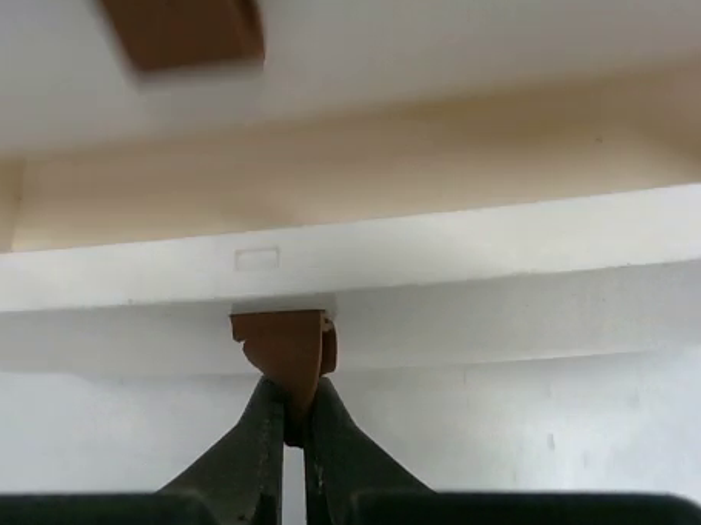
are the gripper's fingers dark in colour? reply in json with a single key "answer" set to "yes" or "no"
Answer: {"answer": "yes"}
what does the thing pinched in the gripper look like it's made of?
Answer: leather or something similar
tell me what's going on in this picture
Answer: a dark two-fingered gripper is pinching a brown tab on the front of what looks like an open white drawer with a beige inside, and another brown tab shows above.
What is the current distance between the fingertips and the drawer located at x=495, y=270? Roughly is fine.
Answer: ~66 millimetres.
